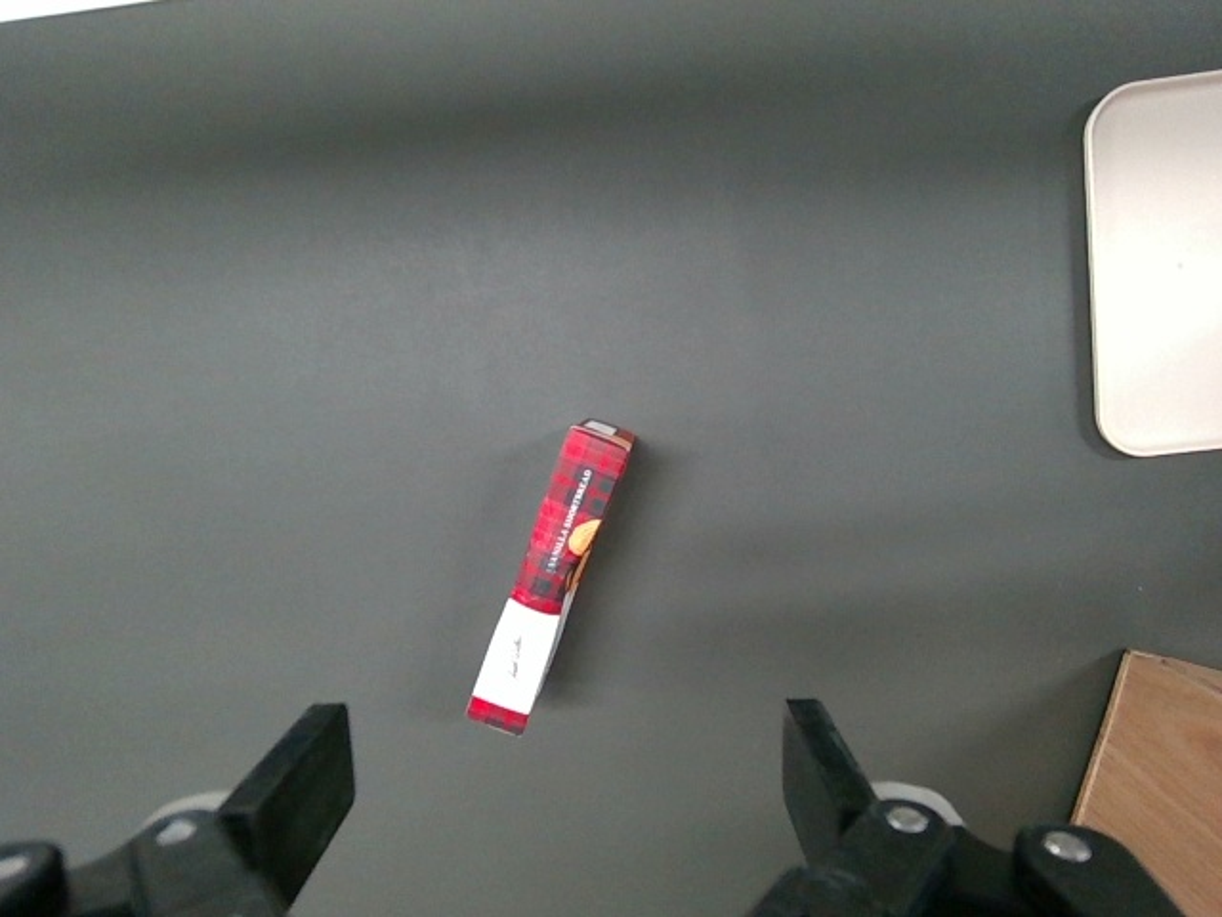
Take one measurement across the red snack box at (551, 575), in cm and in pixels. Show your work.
True span ≈ 4.0 cm
Opposite edges: (522, 565), (578, 585)
Span in pixels = √((578 − 522)² + (585 − 565)²) = 59 px
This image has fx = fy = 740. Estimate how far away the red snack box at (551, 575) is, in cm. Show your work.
Distance = focal length × true span ÷ span in pixels = 740 × 4.0 ÷ 59 = 50.2 cm
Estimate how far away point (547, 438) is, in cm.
56.1
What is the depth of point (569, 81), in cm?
53.1
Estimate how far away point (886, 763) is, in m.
0.598
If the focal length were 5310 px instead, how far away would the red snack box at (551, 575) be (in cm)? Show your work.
Distance = focal length × true span ÷ span in pixels = 5310 × 4.0 ÷ 59 = 360.0 cm
